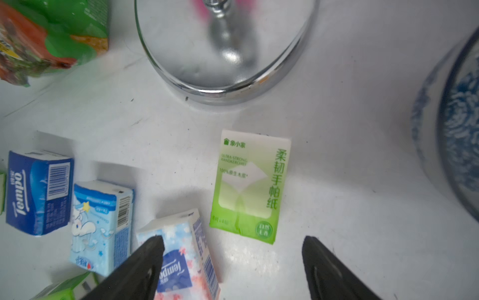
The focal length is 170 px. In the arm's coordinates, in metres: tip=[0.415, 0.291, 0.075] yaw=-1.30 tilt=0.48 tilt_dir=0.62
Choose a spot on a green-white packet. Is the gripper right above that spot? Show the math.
Green-white packet: pixel (249, 186)
Where the gripper would land: (241, 222)
Offset right in the image ≈ 0.005 m
Offset up in the image ≈ 0.026 m
Image right, in the arm's axes = (cos(yaw), sin(yaw)) = (cos(-1.30), sin(-1.30)) = (0.267, -0.964)
Image up, in the arm's axes = (-sin(yaw), cos(yaw)) = (0.964, 0.267)
Move = offset right · image right + offset up · image up = 0.005 · (0.267, -0.964) + 0.026 · (0.964, 0.267) = (0.026, 0.002) m
New position = tip + move = (0.415, 0.291) + (0.026, 0.002) = (0.441, 0.293) m
Length of the move = √(0.026² + 0.002²) = 0.026 m
Lined up (within 0.02 m)? 0.026 ≥ 0.02, so no
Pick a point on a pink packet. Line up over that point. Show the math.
Pink packet: pixel (181, 260)
Where the gripper would land: (241, 222)
Offset right in the image ≈ -0.051 m
Offset up in the image ≈ -0.035 m
Image right, in the arm's axes = (cos(yaw), sin(yaw)) = (cos(-1.30), sin(-1.30)) = (0.267, -0.964)
Image up, in the arm's axes = (-sin(yaw), cos(yaw)) = (0.964, 0.267)
Move = offset right · image right + offset up · image up = -0.051 · (0.267, -0.964) + (-0.035) · (0.964, 0.267) = (-0.047, 0.040) m
New position = tip + move = (0.415, 0.291) + (-0.047, 0.040) = (0.368, 0.331) m
Length of the move = √((-0.047)² + 0.040²) = 0.062 m
Already lined up (within 0.02 m)? 0.062 ≥ 0.02, so no
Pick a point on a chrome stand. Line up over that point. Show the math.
Chrome stand: pixel (223, 78)
Where the gripper would land: (241, 222)
Offset right in the image ≈ -0.016 m
Offset up in the image ≈ 0.103 m
Image right, in the arm's axes = (cos(yaw), sin(yaw)) = (cos(-1.30), sin(-1.30)) = (0.267, -0.964)
Image up, in the arm's axes = (-sin(yaw), cos(yaw)) = (0.964, 0.267)
Move = offset right · image right + offset up · image up = -0.016 · (0.267, -0.964) + 0.103 · (0.964, 0.267) = (0.095, 0.043) m
New position = tip + move = (0.415, 0.291) + (0.095, 0.043) = (0.510, 0.334) m
Length of the move = √(0.095² + 0.043²) = 0.104 m
Already lined up (within 0.02 m)? 0.104 ≥ 0.02, so no
